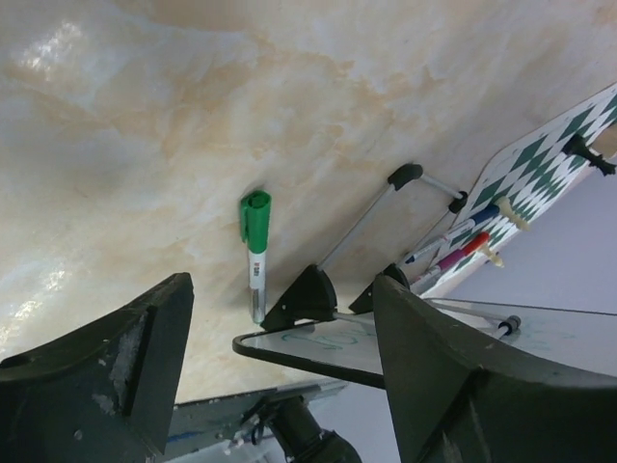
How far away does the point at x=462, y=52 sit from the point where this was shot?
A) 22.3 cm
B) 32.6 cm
A)
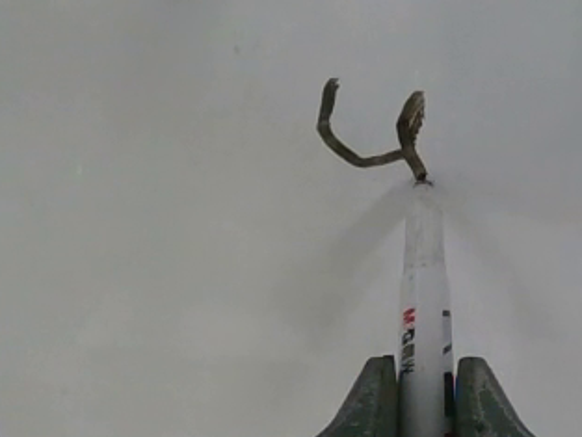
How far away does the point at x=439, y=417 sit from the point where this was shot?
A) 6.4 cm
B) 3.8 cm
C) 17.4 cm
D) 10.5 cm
D)
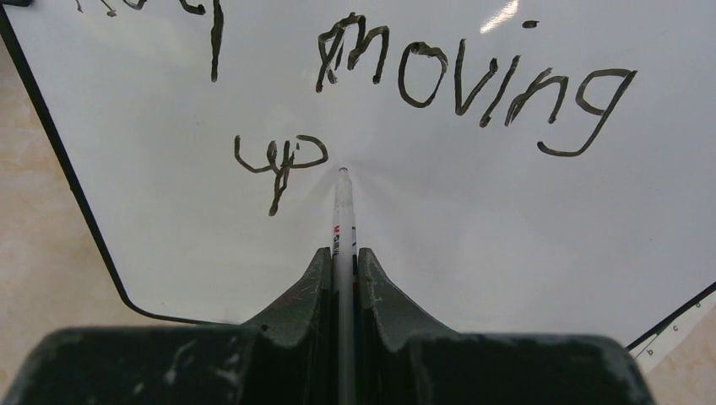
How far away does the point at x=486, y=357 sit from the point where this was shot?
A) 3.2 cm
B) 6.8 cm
A)
